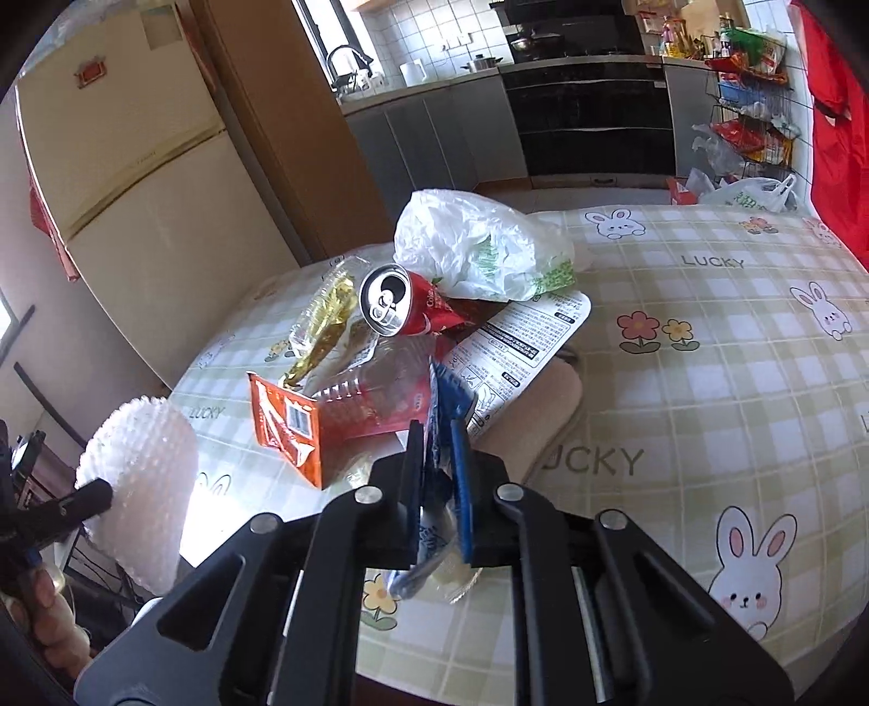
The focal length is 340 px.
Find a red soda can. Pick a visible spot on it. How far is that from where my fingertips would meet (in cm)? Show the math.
Where the fingertips would meet: at (438, 440), depth: about 12.9 cm
Red soda can: at (395, 310), depth: about 24.3 cm
Ahead = object depth - fingertip depth = 24.3 - 12.9 = 11.4 cm
Right of the fingertips: about -3.1 cm
Down from the fingertips: about -6.4 cm
Total distance = sqrt(ahead^2 + right^2 + down^2) = sqrt(11.4^2 + (-3.1)^2 + (-6.4)^2) = 13.4 cm
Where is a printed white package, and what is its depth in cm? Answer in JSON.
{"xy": [522, 336], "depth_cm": 23.6}
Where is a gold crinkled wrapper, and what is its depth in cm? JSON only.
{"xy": [325, 320], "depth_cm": 27.8}
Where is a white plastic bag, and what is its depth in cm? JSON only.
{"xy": [478, 243], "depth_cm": 21.9}
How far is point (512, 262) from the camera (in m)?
0.209
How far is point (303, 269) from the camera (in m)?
0.640
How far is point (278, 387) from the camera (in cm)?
26.6
